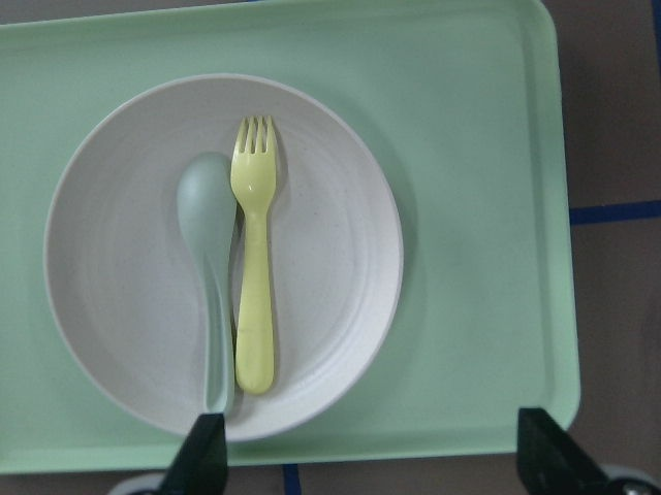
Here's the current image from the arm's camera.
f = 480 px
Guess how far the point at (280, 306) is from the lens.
It's roughly 28.6 centimetres from the lens.

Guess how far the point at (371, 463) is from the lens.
It's roughly 28.7 centimetres from the lens.

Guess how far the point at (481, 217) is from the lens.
It's roughly 28.3 centimetres from the lens.

